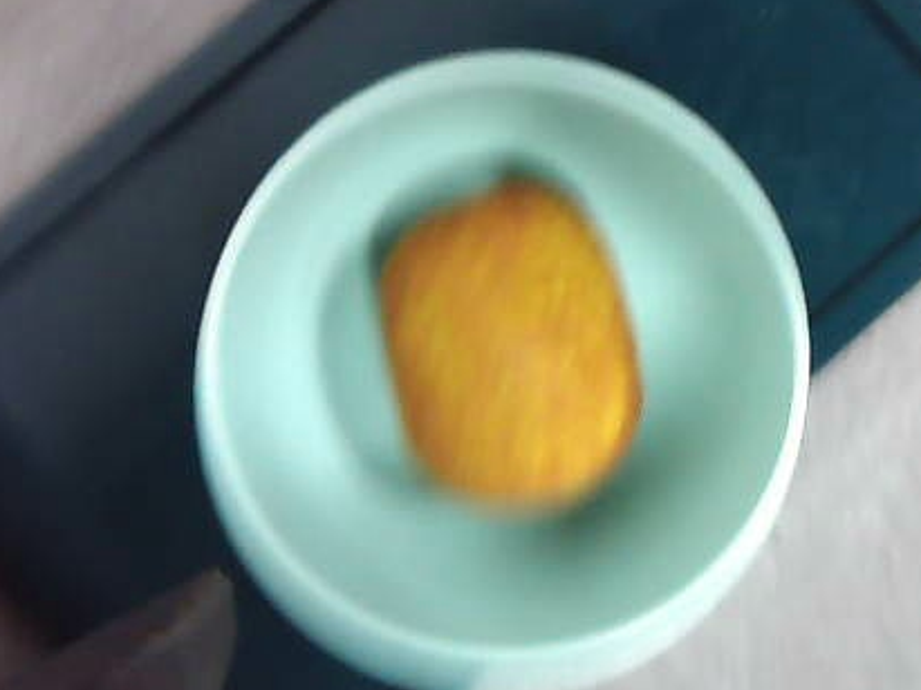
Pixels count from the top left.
To grasp the orange-brown fruit located at (507,373), what opening width is needed in cm? approximately 5.3 centimeters
Quick check: how far is the orange-brown fruit located at (507,373) from the teal bowl located at (308,552) in cm? approximately 5.5 centimeters
